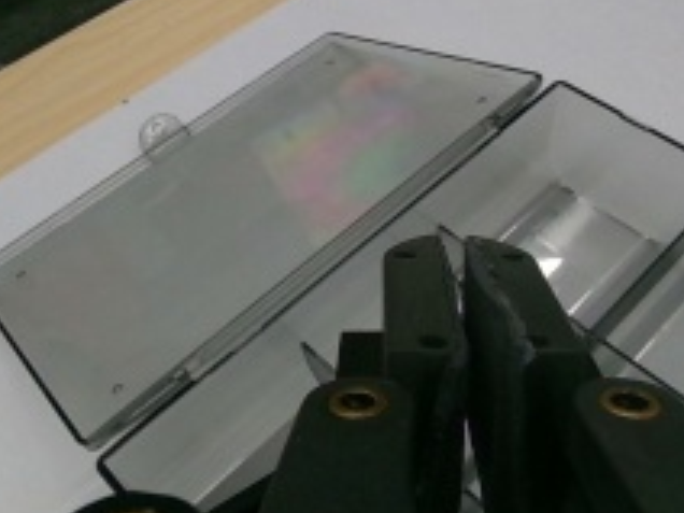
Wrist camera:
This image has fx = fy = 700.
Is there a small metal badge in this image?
Nope
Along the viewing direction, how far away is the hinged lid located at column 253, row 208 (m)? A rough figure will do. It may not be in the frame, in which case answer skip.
Somewhere near 0.27 m.
